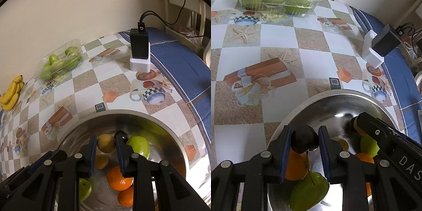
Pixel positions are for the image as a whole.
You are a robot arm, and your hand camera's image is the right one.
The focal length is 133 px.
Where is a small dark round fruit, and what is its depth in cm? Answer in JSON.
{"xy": [304, 141], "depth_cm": 11.0}
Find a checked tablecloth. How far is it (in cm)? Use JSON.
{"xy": [236, 50], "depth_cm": 18.3}
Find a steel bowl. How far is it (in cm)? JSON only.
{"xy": [312, 102], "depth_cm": 15.3}
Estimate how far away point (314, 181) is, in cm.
12.1
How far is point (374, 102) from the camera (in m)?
0.189
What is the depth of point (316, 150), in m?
0.163
